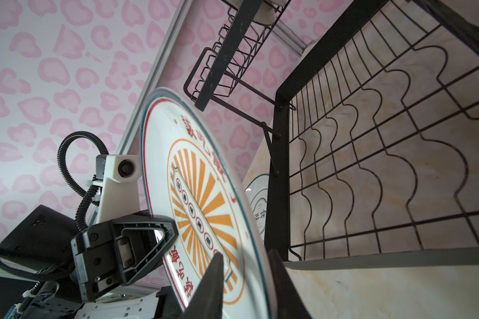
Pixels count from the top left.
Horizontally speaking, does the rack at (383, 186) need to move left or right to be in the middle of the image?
Left.
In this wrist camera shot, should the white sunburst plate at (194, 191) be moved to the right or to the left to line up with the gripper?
Right.
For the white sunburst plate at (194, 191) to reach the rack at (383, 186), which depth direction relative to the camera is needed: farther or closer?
Farther.
